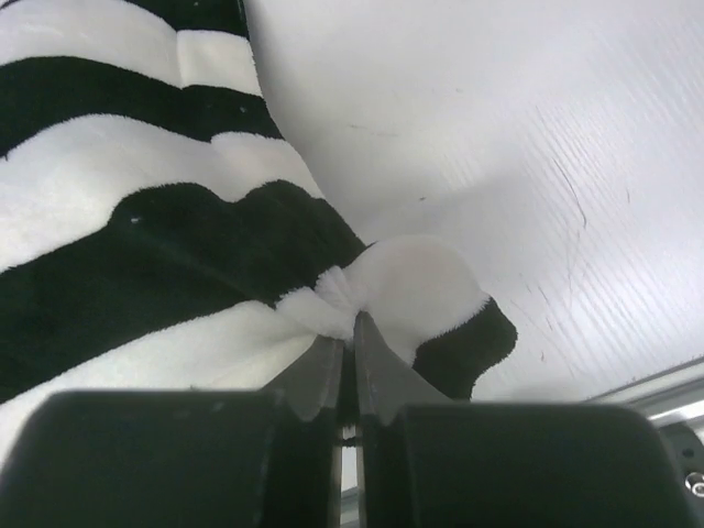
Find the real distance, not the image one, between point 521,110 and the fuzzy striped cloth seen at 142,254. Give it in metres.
0.241 m
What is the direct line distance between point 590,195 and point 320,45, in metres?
0.216 m
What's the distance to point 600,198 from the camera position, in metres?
0.271 m
